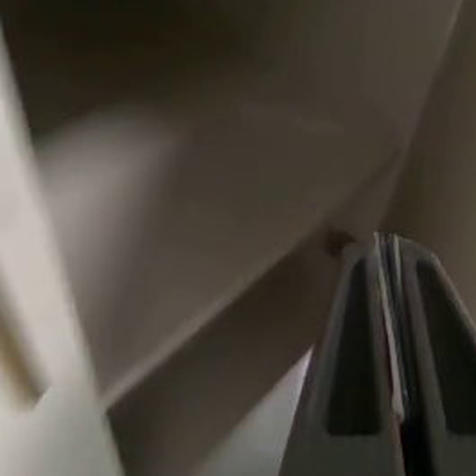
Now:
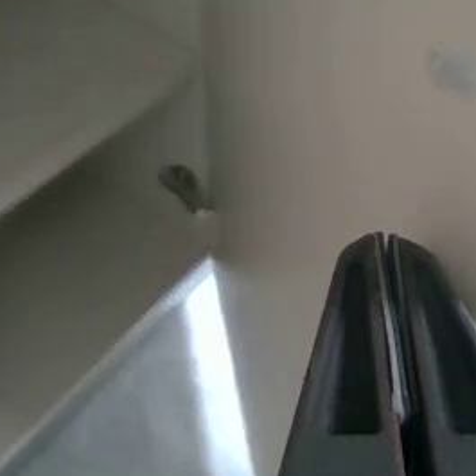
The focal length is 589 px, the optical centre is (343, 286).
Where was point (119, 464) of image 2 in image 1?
out of view
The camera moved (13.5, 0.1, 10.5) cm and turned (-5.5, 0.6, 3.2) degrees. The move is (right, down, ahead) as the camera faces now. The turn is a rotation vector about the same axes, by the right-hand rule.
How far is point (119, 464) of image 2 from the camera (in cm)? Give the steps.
Match in image 1: out of view, so can't triangulate
Estimated depth ≈ 66.4 cm
